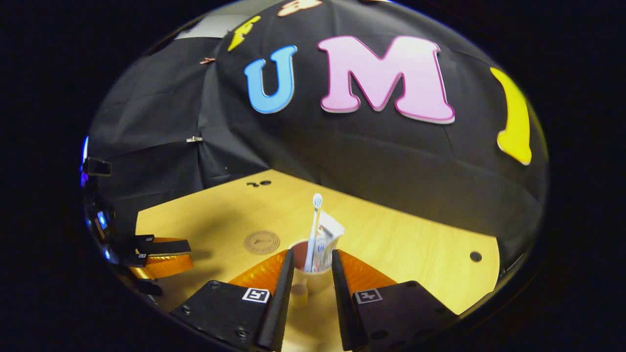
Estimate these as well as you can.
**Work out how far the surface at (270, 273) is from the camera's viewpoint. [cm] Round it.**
9 centimeters

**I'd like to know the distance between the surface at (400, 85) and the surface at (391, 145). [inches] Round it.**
7 inches

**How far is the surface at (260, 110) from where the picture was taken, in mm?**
579 millimeters

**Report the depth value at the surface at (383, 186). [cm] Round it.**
43 centimeters

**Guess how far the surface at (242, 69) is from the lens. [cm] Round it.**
50 centimeters

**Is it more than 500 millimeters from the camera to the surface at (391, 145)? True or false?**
False

